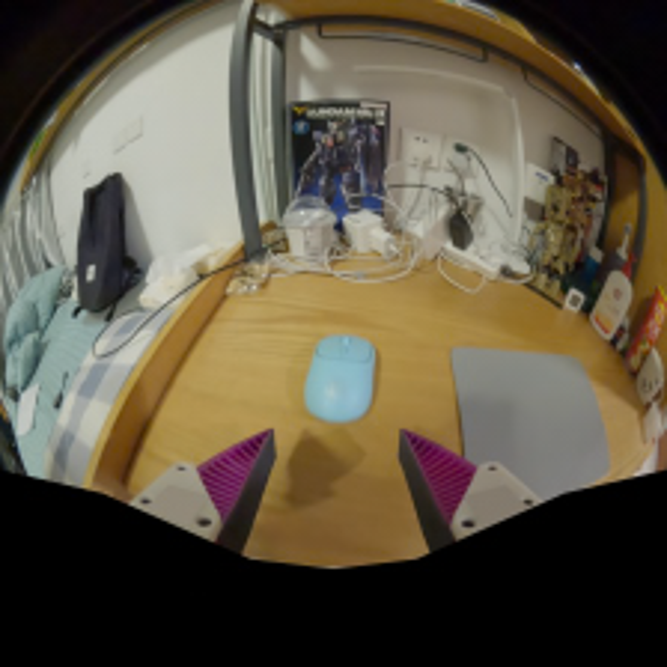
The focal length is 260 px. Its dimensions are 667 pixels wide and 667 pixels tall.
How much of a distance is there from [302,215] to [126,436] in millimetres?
410

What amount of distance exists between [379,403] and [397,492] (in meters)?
0.093

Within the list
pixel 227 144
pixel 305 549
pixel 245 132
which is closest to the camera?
pixel 305 549

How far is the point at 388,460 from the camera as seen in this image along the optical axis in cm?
20.9

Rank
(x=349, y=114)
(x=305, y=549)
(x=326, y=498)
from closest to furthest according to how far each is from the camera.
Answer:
1. (x=305, y=549)
2. (x=326, y=498)
3. (x=349, y=114)

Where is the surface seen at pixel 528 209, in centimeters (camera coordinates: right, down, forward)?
(47.3, -29.8, 44.0)

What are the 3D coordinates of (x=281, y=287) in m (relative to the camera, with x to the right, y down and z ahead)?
(-0.083, -0.071, 0.401)

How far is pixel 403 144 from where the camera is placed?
0.429m

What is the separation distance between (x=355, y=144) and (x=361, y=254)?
8.71 inches

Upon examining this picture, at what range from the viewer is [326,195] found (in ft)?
1.560

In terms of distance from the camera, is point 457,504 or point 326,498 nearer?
point 457,504

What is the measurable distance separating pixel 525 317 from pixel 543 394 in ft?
0.527

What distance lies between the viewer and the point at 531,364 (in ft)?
0.904

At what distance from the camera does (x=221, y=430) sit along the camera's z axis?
23.0 cm

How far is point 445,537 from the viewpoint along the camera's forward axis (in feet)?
0.200

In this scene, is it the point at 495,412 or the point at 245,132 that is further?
the point at 245,132

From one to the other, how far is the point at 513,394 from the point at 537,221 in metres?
0.497

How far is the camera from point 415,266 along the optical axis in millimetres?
447

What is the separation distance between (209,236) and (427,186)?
1.994 feet

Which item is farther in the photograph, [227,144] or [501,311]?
[227,144]

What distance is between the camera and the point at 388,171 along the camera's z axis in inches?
18.96

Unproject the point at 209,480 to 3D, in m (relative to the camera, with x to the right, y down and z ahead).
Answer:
(-0.054, 0.064, 0.090)

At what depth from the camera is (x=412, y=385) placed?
267mm
